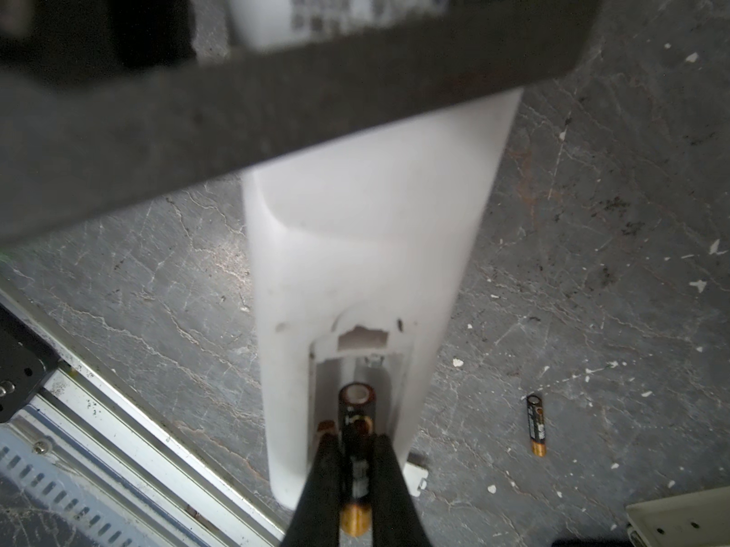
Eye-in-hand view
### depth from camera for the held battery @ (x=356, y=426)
3.2 in

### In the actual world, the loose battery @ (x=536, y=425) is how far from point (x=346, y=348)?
8.7 in

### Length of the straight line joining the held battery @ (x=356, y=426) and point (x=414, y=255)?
1.9 in

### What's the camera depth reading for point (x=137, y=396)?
9.1 in

